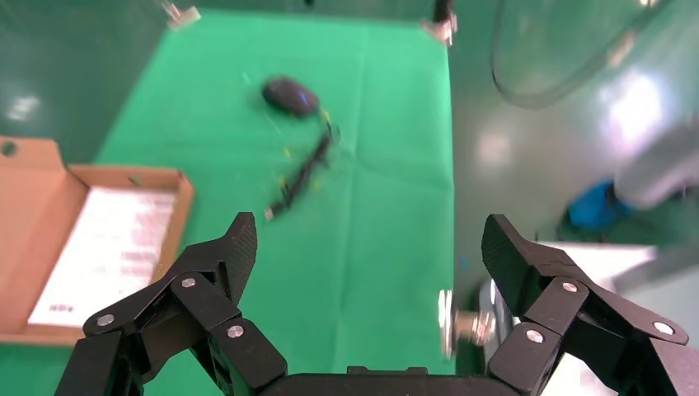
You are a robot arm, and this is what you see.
**Question:** Which is the more distant of the point at (x=124, y=238) and the point at (x=666, y=370)?
**Answer:** The point at (x=124, y=238).

**Question:** Along the viewing direction, how far away is the point at (x=28, y=306)? In inches, please.
**Answer:** 18.1 in.

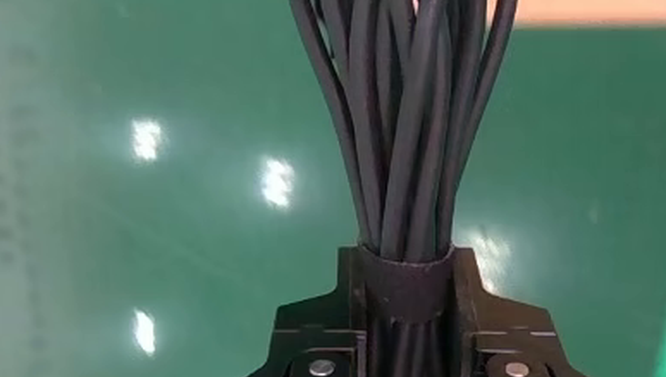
**Question:** Along the viewing direction, how far away is the point at (x=443, y=55)? In inches, please.
**Answer:** 5.2 in.

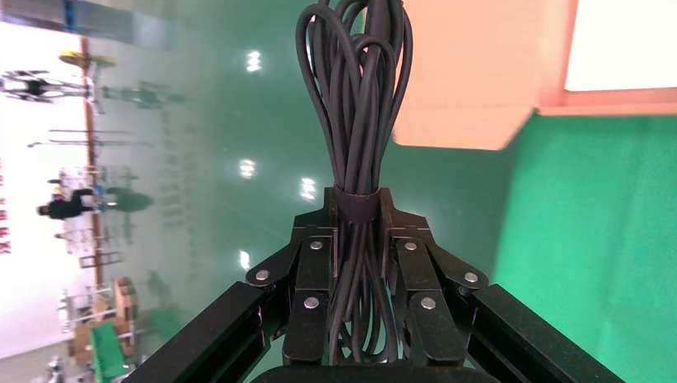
**Question:** Along the viewing direction, how far away is the point at (x=657, y=33)? In inches, please.
**Answer:** 12.8 in.

